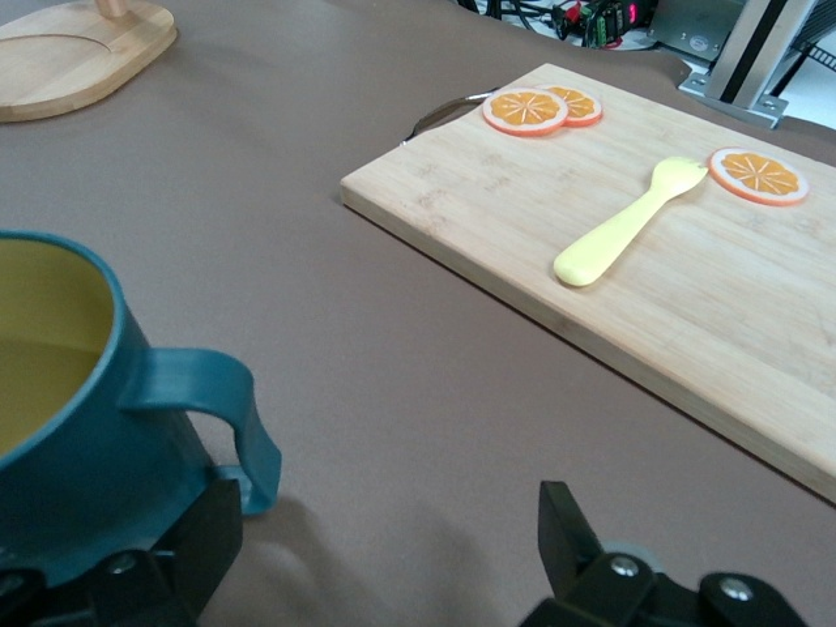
Per the wrist feed, pointing the jaws at the cutting board at x=712, y=312 needs a move up.
Moving straight along its axis, the tool tip reaches the level of the cutting board at x=712, y=312 after 3.3 inches.
In my own camera frame, to point at the cup I have to go up.
Centering the tool tip on the cutting board at x=712, y=312 calls for a sideways translation of 5.9 inches right.
The gripper, to aim squarely at the handle at x=187, y=379, must move in the image up.
The lateral move that lines the hand up with the handle at x=187, y=379 is 1.9 inches left.
In this image, the cup sits on the gripper's left.
